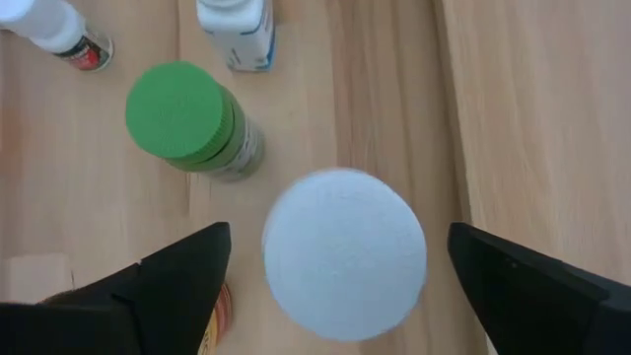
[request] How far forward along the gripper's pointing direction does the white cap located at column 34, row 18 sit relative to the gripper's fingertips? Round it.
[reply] Roughly 10 cm.
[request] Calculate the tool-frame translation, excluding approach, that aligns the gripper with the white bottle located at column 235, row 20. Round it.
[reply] The in-plane displacement from the gripper axis to the white bottle located at column 235, row 20 amounts to 5 cm to the left and 8 cm up.
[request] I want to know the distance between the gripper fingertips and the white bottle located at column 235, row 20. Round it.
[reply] The fingertips are 14 cm from the white bottle located at column 235, row 20.
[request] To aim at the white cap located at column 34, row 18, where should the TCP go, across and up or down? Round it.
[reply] The offset is 17 cm to the left and 8 cm up.
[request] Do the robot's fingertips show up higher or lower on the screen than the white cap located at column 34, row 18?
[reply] The robot's fingertips are lower in the image.
